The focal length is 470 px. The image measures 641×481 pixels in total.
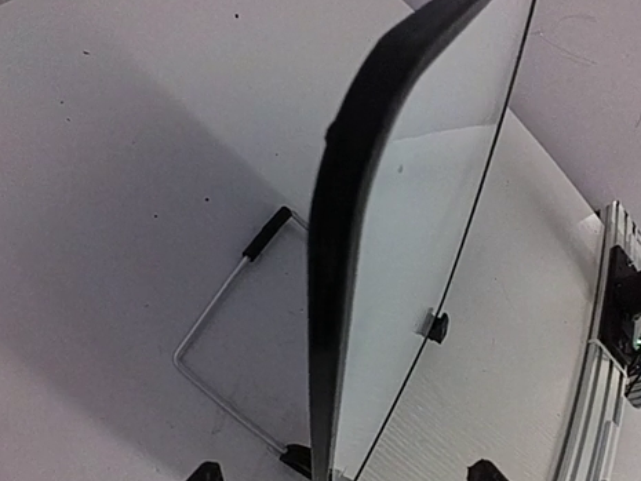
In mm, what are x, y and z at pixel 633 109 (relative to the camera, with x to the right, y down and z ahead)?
(463, -198, 572)

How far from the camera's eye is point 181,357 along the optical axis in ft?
0.959

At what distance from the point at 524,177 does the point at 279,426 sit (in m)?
0.472

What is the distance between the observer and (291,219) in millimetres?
380

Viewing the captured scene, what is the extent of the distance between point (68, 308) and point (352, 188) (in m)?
0.275

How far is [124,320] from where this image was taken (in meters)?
0.284

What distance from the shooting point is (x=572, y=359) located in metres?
0.492

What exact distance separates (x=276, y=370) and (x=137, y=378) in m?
0.097

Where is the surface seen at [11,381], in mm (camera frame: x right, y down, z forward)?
(-187, 83, 233)

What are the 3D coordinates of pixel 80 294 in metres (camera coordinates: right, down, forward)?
(-0.155, 0.034, 0.276)

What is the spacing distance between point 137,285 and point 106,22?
0.251 m

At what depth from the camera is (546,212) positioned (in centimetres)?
58.7

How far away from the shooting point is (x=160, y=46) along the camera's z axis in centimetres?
38.7

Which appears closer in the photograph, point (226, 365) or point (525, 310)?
point (226, 365)

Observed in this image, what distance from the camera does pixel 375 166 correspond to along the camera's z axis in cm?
5.2

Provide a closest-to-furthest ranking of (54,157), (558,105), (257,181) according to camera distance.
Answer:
(54,157) < (257,181) < (558,105)

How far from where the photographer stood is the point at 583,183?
0.693 m

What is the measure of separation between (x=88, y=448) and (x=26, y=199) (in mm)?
168

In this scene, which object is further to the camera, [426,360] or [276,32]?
[276,32]

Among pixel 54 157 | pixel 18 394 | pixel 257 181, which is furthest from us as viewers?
pixel 257 181

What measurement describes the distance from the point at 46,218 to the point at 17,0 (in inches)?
9.06

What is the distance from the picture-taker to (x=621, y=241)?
0.652 m

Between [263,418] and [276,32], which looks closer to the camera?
[263,418]
